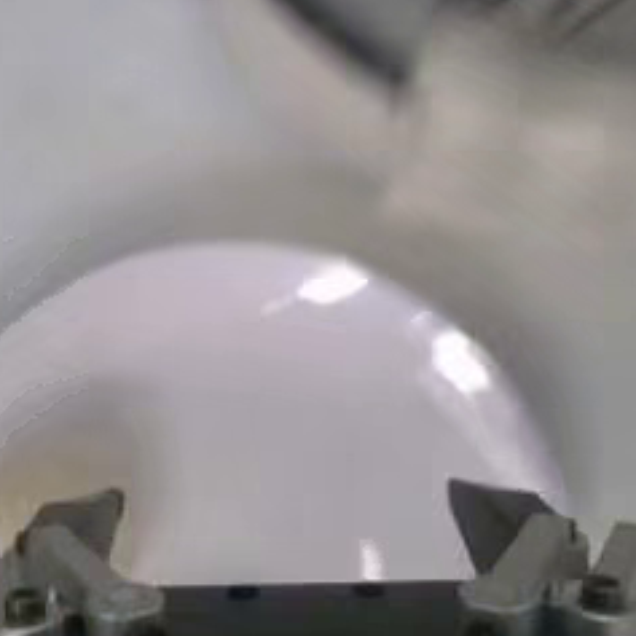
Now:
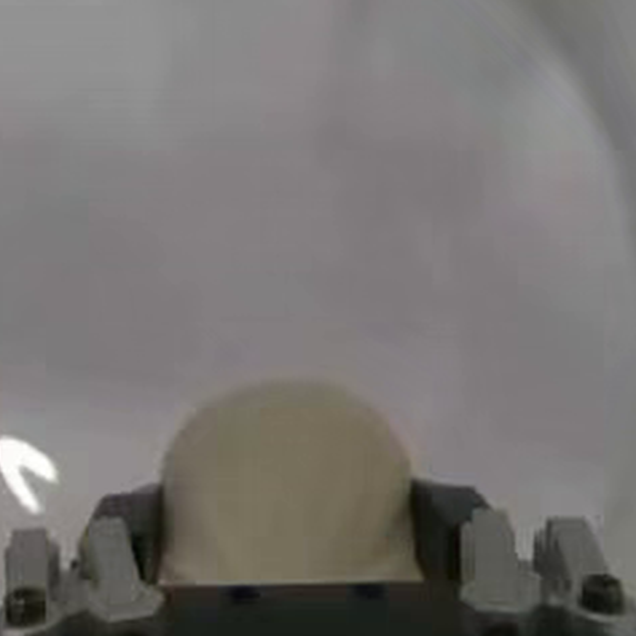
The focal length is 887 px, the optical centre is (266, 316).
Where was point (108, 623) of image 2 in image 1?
on the gripper
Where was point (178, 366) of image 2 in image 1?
hidden
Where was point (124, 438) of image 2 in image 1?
out of view
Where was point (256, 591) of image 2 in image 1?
on the gripper
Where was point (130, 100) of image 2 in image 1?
[190, 419]
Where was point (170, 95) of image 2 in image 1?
[220, 419]
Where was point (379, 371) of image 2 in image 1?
out of view
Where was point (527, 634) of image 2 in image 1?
on the gripper
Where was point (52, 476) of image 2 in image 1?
out of view
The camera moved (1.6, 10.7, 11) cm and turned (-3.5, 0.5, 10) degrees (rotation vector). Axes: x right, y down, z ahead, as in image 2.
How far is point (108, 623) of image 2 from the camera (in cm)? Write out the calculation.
Same point in image 1: it moves with the camera, so can't triangulate
Depth ~ 14.5 cm
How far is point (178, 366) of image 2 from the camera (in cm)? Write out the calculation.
Same point in image 1: hidden, so can't triangulate
Depth ~ 32.3 cm
